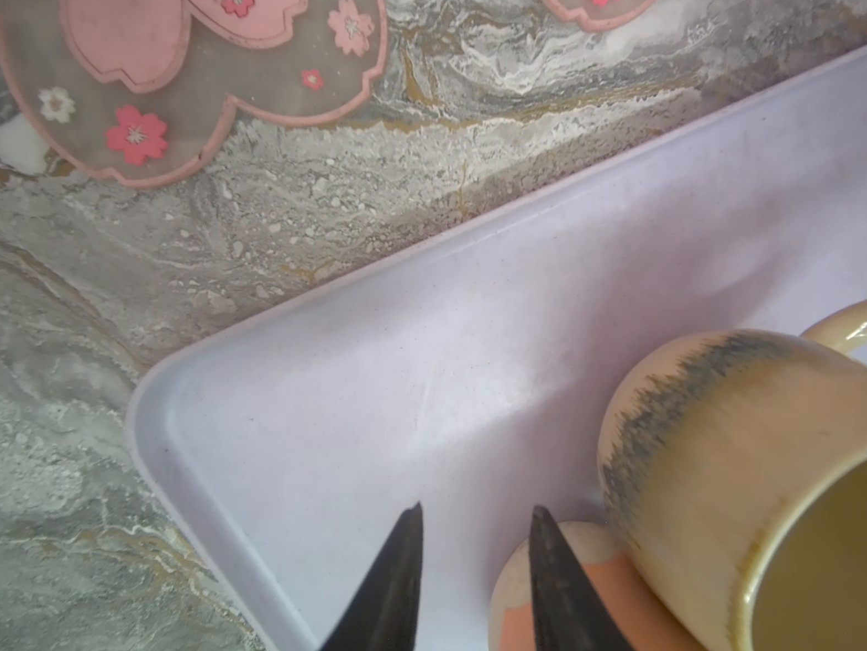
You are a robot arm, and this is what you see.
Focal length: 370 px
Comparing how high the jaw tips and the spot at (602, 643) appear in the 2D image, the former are higher.
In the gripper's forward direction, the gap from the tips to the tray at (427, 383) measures 2.8 inches.
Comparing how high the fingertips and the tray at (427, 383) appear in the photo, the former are lower.
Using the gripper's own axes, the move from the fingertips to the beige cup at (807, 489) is 3.1 inches to the right, 0.5 inches up and 0.1 inches back.
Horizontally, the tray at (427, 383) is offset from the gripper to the left.
